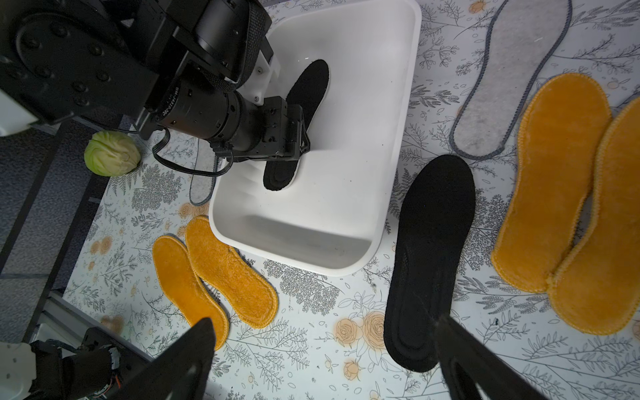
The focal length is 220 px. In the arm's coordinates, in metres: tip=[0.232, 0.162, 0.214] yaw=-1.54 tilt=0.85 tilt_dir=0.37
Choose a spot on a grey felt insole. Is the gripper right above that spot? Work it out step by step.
Grey felt insole: at (530, 24)
Where the gripper would land: (383, 299)
Offset right in the picture ≈ 0.214 m
Offset up in the picture ≈ 0.318 m
Picture right, in the arm's axes = (cos(yaw), sin(yaw)) = (cos(-1.54), sin(-1.54)) = (0.031, -1.000)
Picture up, in the arm's axes = (-sin(yaw), cos(yaw)) = (1.000, 0.031)
Move = offset right · picture right + offset up · picture up = 0.214 · (0.031, -1.000) + 0.318 · (1.000, 0.031) = (0.325, -0.204) m
New position = tip + move = (0.232, 0.162) + (0.325, -0.204) = (0.557, -0.042) m
Distance to move = √(0.325² + (-0.204)²) = 0.384 m
Lined up (within 0.02 m)? 0.384 ≥ 0.02, so no
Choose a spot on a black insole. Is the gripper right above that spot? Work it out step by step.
Black insole: at (438, 206)
Where the gripper would land: (383, 299)
Offset right in the picture ≈ 0.075 m
Offset up in the picture ≈ 0.102 m
Picture right, in the arm's axes = (cos(yaw), sin(yaw)) = (cos(-1.54), sin(-1.54)) = (0.031, -1.000)
Picture up, in the arm's axes = (-sin(yaw), cos(yaw)) = (1.000, 0.031)
Move = offset right · picture right + offset up · picture up = 0.075 · (0.031, -1.000) + 0.102 · (1.000, 0.031) = (0.104, -0.072) m
New position = tip + move = (0.232, 0.162) + (0.104, -0.072) = (0.336, 0.090) m
Distance to move = √(0.104² + (-0.072)²) = 0.126 m
Lined up (within 0.02 m)? 0.126 ≥ 0.02, so no
